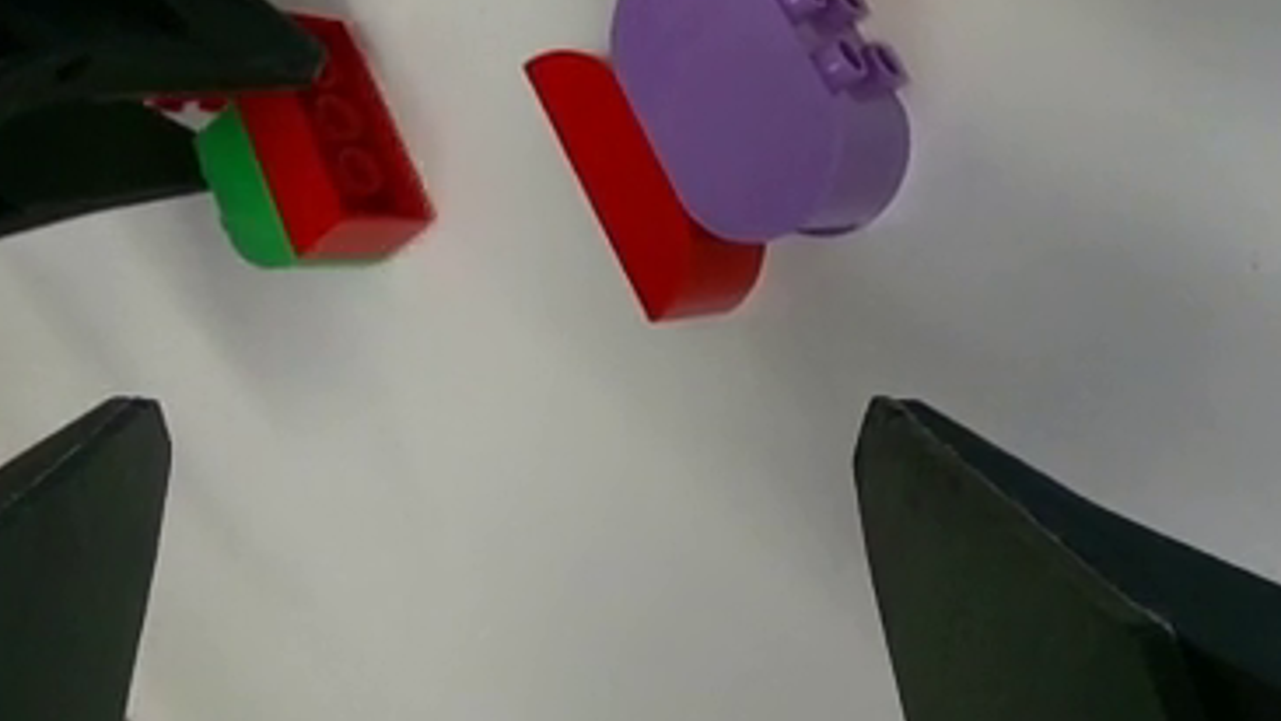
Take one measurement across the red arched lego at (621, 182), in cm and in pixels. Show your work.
Physical size ≈ 6.7 cm
Opposite edges: (525, 69), (729, 310)
Apparent size = √((729 - 525)² + (310 - 69)²) = 316 px
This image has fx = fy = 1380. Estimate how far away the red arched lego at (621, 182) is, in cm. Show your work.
Depth = focal length × physical size / apparent size = 1380 × 6.7 / 316 = 29.3 cm
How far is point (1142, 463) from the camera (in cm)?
24.8
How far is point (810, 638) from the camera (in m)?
0.291
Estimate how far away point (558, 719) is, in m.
0.335
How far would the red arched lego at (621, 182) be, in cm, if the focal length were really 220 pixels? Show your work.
Depth = focal length × physical size / apparent size = 220 × 6.7 / 316 = 4.7 cm
